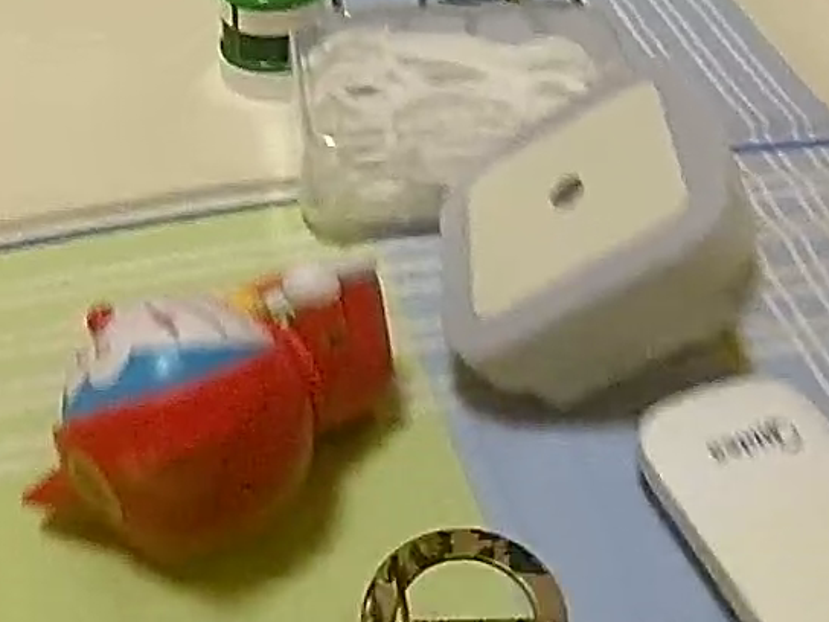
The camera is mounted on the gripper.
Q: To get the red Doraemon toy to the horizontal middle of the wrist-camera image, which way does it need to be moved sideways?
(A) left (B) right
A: (B)
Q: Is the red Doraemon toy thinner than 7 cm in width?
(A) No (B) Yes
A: (B)
